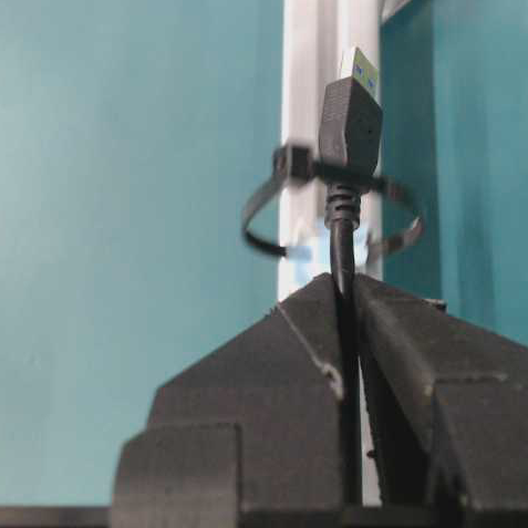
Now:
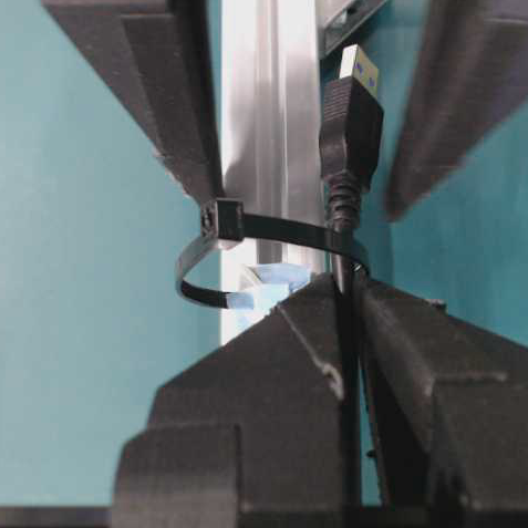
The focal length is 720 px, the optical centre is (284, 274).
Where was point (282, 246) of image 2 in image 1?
hidden
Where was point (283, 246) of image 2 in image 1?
hidden
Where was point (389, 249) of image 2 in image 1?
[437, 215]
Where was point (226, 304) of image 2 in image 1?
[286, 255]
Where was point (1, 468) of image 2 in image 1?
[53, 410]
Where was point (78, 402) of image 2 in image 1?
[129, 350]
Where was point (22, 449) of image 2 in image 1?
[74, 393]
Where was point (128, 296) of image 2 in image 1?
[181, 250]
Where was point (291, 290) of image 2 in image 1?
hidden
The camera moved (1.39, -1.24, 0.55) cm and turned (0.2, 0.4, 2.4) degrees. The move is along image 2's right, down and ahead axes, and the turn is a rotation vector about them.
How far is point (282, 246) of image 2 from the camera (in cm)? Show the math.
Match in image 1: hidden, so can't triangulate
Estimated depth ~ 19.6 cm
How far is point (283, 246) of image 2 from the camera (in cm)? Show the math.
Match in image 1: hidden, so can't triangulate
Estimated depth ~ 19.6 cm
